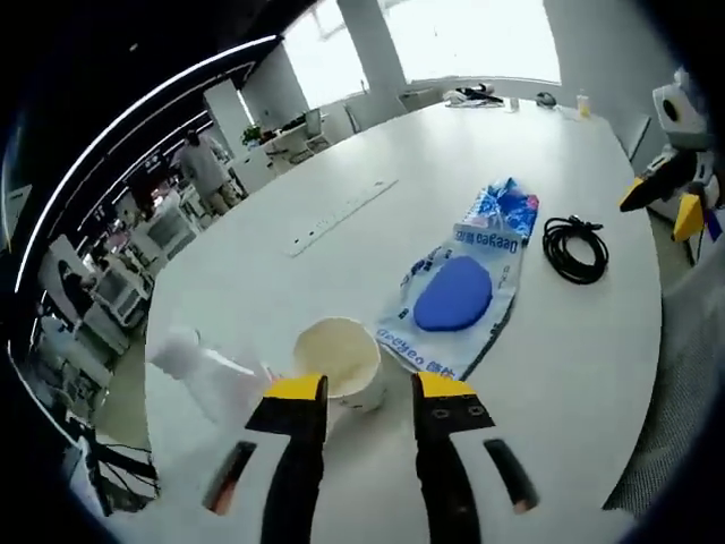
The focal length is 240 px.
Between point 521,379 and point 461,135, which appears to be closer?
point 521,379

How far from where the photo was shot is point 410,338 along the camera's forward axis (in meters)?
0.233

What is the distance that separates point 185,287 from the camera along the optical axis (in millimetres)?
503

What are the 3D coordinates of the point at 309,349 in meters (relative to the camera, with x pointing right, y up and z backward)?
(-0.051, -0.067, -0.191)

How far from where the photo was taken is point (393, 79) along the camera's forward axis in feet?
7.608

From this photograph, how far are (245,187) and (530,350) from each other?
3.220m

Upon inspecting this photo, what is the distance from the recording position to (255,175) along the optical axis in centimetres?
269.1

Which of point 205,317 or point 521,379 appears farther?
point 205,317

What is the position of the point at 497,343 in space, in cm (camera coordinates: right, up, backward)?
(12.9, -7.5, -20.9)

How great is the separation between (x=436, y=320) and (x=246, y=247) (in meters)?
0.475

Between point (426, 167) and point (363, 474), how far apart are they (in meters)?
0.597

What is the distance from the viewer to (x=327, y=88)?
3207 mm

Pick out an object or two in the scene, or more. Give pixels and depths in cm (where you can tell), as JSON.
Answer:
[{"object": "coiled black cable", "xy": [574, 247]}, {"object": "cream paper cup", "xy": [338, 358], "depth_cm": 20.2}, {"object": "blue printed pouch", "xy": [496, 215], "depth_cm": 28.6}]

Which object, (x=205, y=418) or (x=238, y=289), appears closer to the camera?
(x=205, y=418)

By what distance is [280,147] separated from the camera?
3.122 meters

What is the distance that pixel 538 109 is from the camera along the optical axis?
876mm

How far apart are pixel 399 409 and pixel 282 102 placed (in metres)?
5.951

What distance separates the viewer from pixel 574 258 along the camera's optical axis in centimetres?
22.0
